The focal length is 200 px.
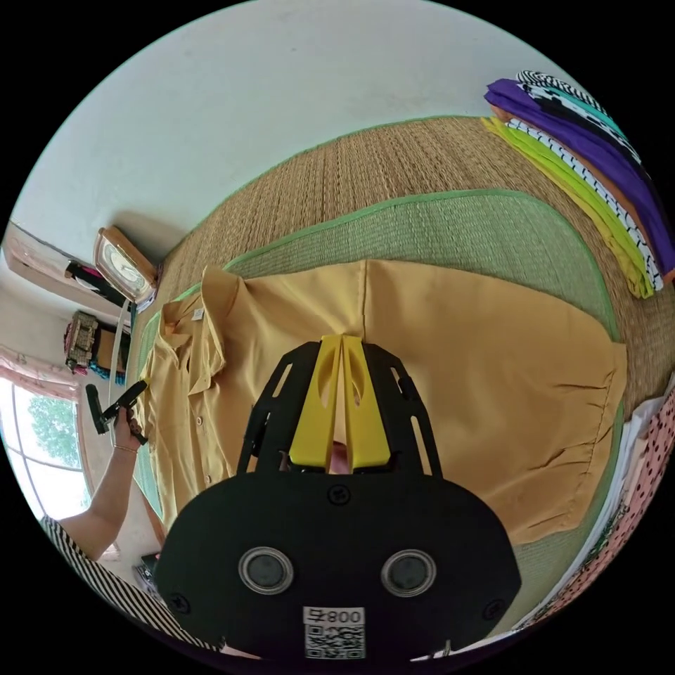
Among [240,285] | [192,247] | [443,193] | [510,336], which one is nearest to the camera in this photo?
[510,336]

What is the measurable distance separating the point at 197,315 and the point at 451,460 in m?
0.40

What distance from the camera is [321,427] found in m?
0.07

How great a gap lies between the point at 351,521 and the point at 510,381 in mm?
148

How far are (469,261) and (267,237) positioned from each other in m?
0.27

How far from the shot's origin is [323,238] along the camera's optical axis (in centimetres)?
21.8

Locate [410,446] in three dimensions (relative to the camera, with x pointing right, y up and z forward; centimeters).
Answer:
(2.5, -3.6, 6.2)

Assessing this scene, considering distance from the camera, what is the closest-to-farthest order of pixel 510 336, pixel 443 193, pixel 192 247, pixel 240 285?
pixel 510 336
pixel 443 193
pixel 240 285
pixel 192 247

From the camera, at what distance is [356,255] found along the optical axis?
193 millimetres

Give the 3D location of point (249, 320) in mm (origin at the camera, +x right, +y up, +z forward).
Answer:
(-108, 26, 217)

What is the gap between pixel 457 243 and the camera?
15.4 centimetres

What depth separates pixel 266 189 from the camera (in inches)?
12.12

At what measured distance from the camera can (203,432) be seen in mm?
235

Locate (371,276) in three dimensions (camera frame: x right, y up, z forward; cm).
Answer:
(2.7, 5.8, 16.6)

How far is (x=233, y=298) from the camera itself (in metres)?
0.23

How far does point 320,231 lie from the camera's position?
22.1cm

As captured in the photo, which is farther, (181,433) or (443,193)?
(181,433)

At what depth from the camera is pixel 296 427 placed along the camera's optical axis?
68 millimetres

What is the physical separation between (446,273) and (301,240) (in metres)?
0.18

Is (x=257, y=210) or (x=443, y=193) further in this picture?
(x=257, y=210)

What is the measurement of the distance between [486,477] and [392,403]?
0.400 ft

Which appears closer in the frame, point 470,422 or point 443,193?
point 470,422

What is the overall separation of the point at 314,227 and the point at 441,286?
174 mm
